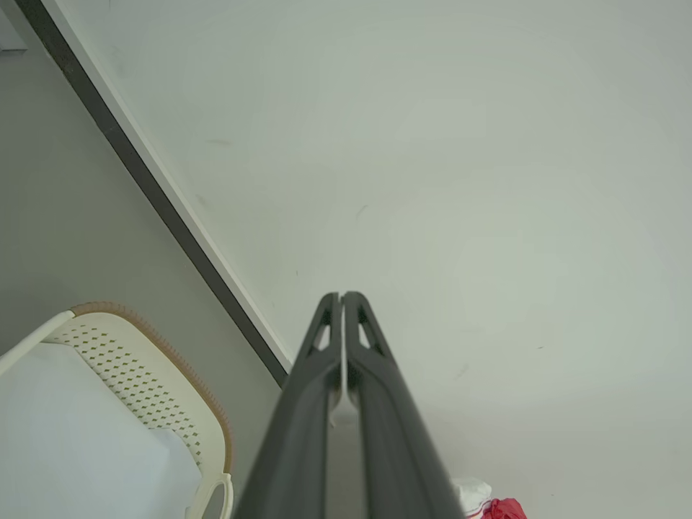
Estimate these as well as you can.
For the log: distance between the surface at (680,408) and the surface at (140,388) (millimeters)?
1060
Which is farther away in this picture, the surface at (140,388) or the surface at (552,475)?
surface at (552,475)
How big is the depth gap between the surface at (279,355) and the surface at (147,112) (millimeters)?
218
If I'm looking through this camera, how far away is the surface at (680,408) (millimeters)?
742
